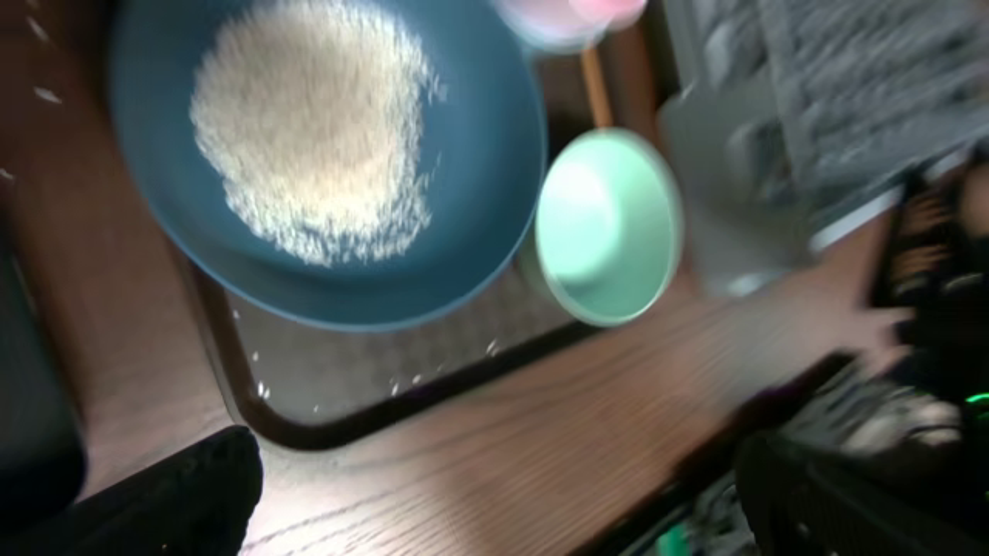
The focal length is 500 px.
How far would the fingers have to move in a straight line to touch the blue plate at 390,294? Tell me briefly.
192 mm away.
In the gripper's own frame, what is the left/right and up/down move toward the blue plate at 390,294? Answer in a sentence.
Go 59 mm left and 57 mm down.
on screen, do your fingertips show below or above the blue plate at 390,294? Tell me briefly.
In the picture, the fingertips are below the blue plate at 390,294.
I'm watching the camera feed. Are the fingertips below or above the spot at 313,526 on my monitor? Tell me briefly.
In the picture, the fingertips are above the spot at 313,526.
